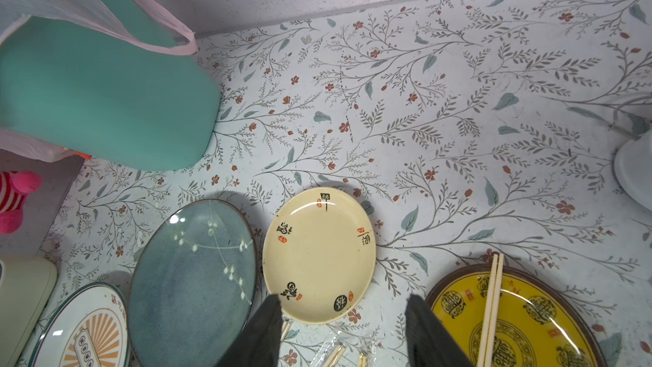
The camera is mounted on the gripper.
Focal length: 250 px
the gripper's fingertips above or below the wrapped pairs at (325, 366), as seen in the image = above
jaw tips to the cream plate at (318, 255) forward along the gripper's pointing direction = 18 centimetres
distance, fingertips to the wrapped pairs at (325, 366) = 24 centimetres
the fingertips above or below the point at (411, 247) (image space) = below
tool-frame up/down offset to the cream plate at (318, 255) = 15 centimetres down
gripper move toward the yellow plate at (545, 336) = 19 centimetres right / 14 centimetres down / 8 centimetres forward
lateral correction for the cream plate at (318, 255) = left
